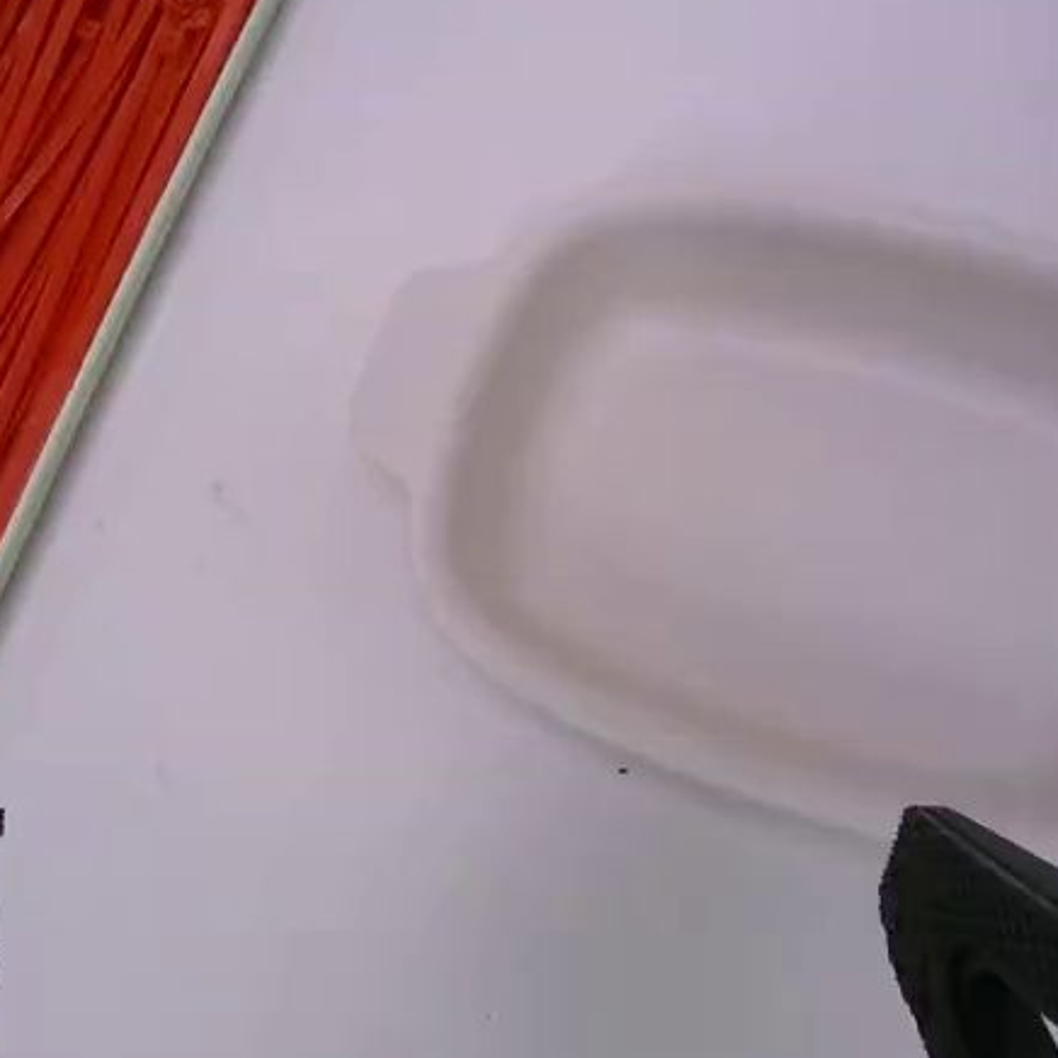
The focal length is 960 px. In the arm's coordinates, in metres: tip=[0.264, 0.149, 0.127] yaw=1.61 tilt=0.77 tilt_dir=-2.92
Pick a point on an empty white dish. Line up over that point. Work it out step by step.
Empty white dish: pixel (818, 510)
Spot straight below the gripper: (553, 836)
Gap right in the picture ~ 0.075 m
Gap up in the picture ~ 0.083 m
Picture right, in the arm's axes = (cos(yaw), sin(yaw)) = (cos(1.61), sin(1.61)) = (-0.039, 0.999)
Picture up, in the arm's axes = (-sin(yaw), cos(yaw)) = (-0.999, -0.039)
Move = gap right * picture right + gap up * picture up = 0.075 * (-0.039, 0.999) + 0.083 * (-0.999, -0.039) = (-0.086, 0.072) m
Goal = tip + move = (0.264, 0.149) + (-0.086, 0.072) = (0.178, 0.221) m
Distance to move = sqrt((-0.086)**2 + 0.072**2) = 0.112 m
Already lined up (within 0.02 m)? 0.112 >= 0.02, so no
